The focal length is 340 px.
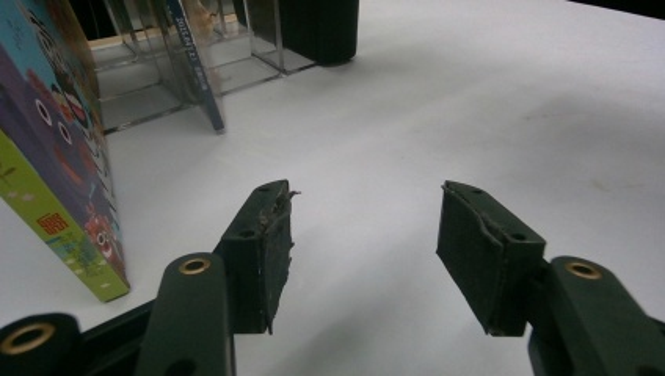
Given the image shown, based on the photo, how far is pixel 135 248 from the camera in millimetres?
149

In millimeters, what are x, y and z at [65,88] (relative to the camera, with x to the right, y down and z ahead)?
(-120, -45, 151)

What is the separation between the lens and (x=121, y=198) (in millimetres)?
169

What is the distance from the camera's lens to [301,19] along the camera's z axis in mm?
279

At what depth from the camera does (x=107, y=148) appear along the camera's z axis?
0.194 metres

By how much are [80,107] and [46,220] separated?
95 millimetres

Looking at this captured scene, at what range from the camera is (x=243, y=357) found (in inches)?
4.71

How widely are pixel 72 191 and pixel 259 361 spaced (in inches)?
3.33

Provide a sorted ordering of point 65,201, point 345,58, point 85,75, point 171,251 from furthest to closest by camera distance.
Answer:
point 345,58, point 85,75, point 171,251, point 65,201

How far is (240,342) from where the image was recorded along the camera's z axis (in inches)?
4.88

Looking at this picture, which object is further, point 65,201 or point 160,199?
point 160,199

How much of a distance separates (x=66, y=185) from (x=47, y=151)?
1.2 cm

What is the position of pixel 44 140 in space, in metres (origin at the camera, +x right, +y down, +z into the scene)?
(-0.088, -0.015, 0.103)

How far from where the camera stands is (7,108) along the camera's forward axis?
8.6cm

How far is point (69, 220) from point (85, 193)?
0.027m

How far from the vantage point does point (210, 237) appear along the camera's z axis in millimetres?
161

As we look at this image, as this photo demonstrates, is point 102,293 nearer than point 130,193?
Yes

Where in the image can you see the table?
(502,101)
